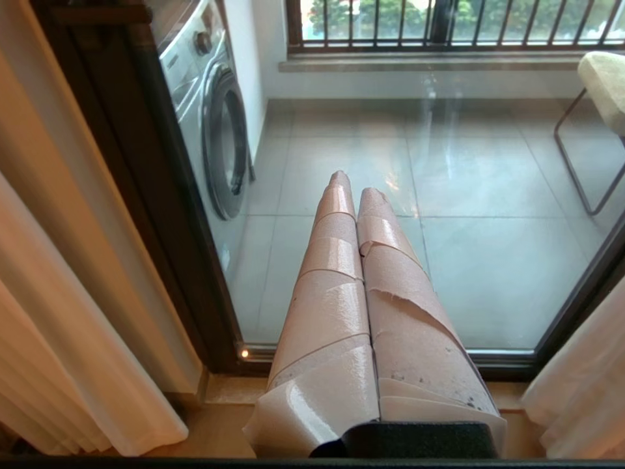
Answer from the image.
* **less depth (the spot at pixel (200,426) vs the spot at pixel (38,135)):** The spot at pixel (38,135)
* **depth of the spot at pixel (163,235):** 75.0 centimeters
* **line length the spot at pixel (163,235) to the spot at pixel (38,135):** 29.4 centimeters
